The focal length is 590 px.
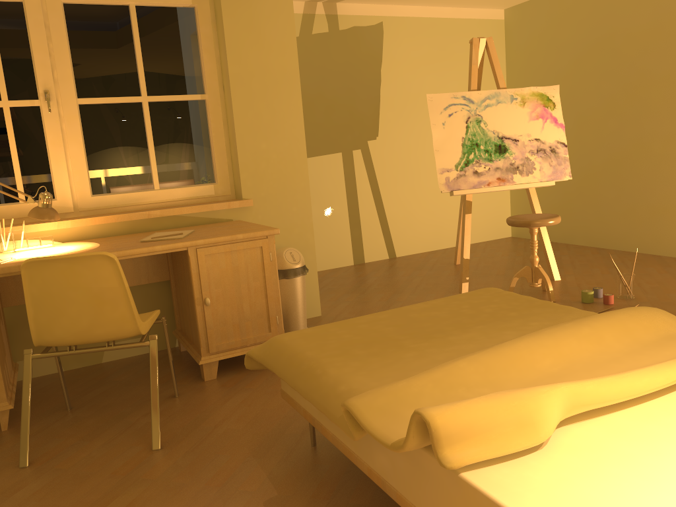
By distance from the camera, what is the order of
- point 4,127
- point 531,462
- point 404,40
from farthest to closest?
point 404,40 → point 4,127 → point 531,462

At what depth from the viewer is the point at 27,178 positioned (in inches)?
127

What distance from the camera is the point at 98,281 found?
2258 millimetres

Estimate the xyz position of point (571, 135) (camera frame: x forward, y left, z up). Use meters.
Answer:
(5.58, -2.22, 1.12)

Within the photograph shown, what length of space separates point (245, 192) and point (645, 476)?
285 centimetres

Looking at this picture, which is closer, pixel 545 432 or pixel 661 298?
pixel 545 432

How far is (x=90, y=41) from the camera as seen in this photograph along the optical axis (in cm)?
329

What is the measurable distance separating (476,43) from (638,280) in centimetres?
208

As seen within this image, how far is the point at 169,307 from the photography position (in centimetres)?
351

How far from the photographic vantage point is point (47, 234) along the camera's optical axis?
317 cm

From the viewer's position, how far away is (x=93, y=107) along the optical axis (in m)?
3.34

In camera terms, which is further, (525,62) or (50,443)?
(525,62)

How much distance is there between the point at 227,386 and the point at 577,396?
1882 millimetres

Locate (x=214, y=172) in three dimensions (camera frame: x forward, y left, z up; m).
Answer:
(3.68, 0.77, 0.51)

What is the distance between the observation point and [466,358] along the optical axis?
1.63m

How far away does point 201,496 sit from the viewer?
6.35ft

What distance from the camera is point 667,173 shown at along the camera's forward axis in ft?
15.7

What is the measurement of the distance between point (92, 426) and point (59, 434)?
0.13 m

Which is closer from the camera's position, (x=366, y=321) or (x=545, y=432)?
(x=545, y=432)

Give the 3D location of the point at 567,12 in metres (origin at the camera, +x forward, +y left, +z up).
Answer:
(5.41, -2.12, 2.22)

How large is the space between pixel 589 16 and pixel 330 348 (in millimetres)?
4621

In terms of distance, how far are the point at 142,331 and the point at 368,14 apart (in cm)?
408

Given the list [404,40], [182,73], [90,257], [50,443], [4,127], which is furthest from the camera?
[404,40]
